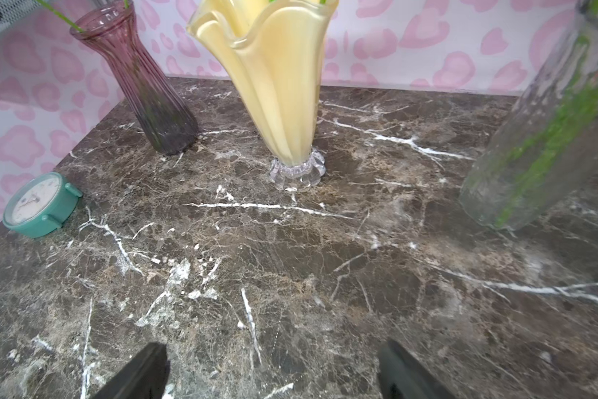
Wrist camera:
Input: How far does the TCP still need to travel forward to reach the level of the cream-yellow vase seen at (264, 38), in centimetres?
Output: 17.6 cm
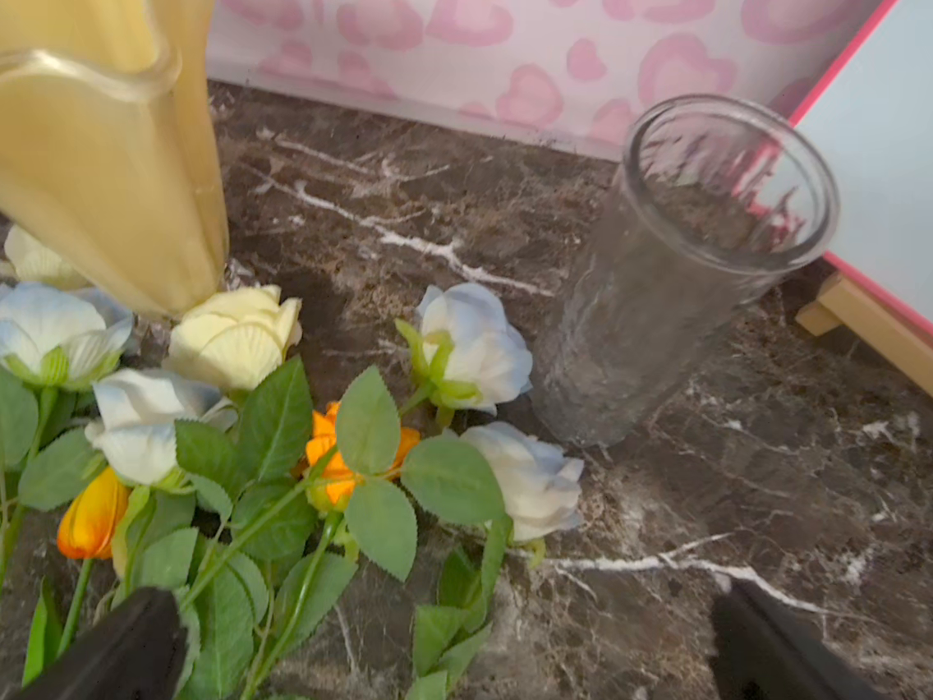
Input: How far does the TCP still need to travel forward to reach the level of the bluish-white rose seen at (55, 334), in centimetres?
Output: 20.3 cm
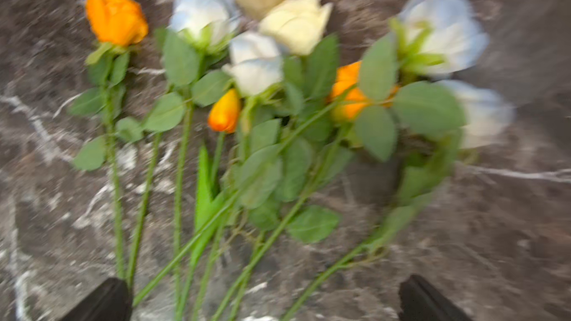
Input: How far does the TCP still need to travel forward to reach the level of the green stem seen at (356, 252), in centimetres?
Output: 13.1 cm
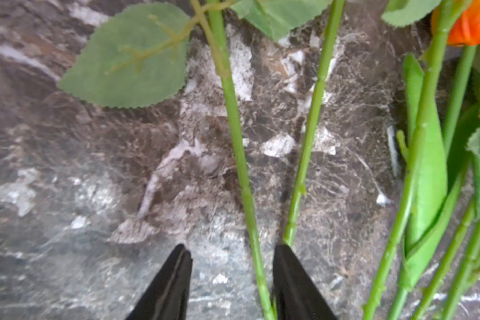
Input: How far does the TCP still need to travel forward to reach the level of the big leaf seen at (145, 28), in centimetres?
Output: 2.9 cm
